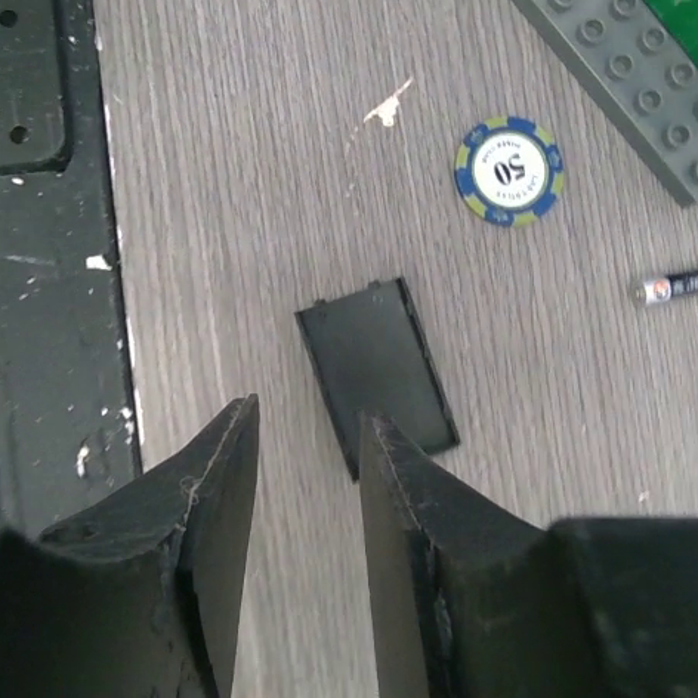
Operator: Given the gripper's current pointing direction, how far ahead of the fingertips is the blue poker chip in inches? Just the number.
Robot: 4.5
Operator: Relative to the gripper, is the blue poker chip on the left? (Y/N)
Robot: N
